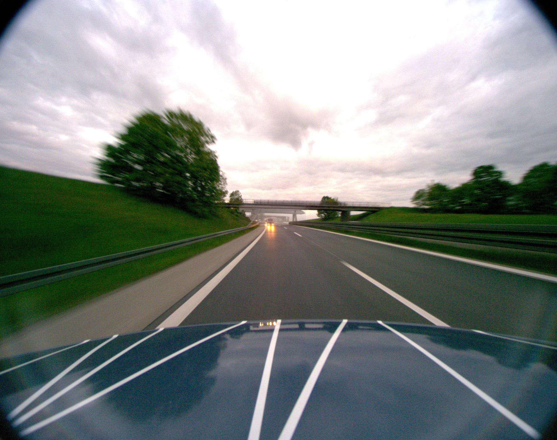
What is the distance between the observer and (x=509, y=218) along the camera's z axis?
21.2m

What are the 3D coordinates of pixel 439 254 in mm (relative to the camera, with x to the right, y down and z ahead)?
(6748, 1363, 8250)

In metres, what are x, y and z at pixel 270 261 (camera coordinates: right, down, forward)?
(-0.36, 1.60, 8.01)

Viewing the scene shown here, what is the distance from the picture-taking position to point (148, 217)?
15.6 meters

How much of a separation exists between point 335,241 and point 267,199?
44.7 m

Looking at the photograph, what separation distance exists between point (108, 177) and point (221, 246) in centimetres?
1767

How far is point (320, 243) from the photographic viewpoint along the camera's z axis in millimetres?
13125

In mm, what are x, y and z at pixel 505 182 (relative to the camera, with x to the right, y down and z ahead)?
(59468, -10575, 51558)

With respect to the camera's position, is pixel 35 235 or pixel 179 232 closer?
pixel 35 235

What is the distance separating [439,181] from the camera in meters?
53.1

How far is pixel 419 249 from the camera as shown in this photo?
9.60 m

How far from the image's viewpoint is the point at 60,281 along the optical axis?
3890 mm

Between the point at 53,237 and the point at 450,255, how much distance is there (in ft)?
51.3

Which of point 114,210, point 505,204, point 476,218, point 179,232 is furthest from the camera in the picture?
point 505,204

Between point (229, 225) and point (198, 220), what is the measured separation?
9160 millimetres

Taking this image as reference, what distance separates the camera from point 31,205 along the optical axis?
9.02 metres

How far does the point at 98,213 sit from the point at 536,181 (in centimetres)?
9951

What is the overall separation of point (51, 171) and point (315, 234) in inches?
826

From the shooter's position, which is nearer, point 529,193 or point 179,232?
point 179,232

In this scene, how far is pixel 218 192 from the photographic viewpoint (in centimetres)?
3075

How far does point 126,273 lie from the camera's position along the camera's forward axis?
5.69 metres

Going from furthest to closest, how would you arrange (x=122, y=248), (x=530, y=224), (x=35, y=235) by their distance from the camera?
1. (x=530, y=224)
2. (x=122, y=248)
3. (x=35, y=235)
